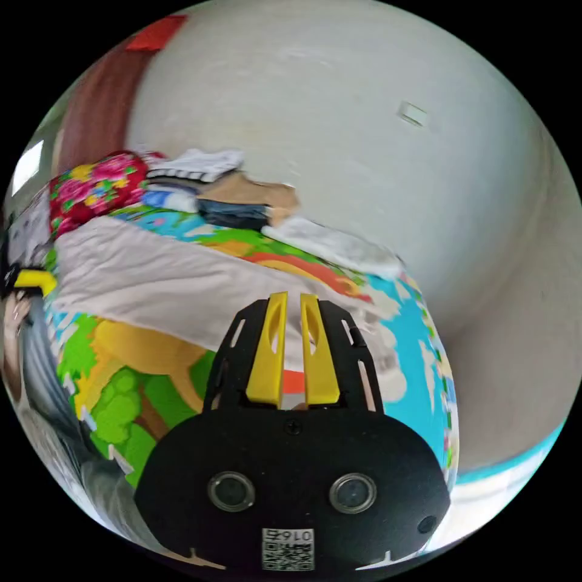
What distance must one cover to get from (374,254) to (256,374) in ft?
2.517

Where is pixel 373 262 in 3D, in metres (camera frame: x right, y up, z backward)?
(0.320, 0.136, -0.639)

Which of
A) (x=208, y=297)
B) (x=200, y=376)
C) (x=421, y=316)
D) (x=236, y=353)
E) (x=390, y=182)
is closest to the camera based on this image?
(x=236, y=353)

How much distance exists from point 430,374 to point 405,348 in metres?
0.106

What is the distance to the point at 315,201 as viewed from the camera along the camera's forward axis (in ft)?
3.059

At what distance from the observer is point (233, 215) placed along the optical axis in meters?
0.655

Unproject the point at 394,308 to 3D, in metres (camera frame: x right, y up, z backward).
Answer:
(0.345, -0.044, -0.528)

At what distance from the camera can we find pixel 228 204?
0.620 m

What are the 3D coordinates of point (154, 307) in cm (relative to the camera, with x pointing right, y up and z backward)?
(-29.5, -2.3, -29.0)

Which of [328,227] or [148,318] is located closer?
[148,318]

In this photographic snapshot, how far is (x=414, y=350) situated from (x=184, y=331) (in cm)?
57.2

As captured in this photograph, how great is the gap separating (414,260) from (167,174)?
5.255ft

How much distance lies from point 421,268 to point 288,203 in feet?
3.364

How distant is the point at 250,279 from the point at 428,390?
0.548 metres

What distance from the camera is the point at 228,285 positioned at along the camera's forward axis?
0.420m

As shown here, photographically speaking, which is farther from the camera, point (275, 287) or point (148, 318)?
point (275, 287)

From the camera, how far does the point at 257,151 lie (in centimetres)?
78.4

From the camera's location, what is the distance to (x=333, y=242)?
0.753m

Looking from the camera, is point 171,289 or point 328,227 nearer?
point 171,289

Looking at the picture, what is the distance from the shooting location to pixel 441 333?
1.361 metres

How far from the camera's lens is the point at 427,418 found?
9.87 inches

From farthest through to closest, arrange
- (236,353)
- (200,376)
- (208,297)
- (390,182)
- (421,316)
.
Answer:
(390,182)
(421,316)
(208,297)
(200,376)
(236,353)

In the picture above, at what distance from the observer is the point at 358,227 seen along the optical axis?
3.207ft
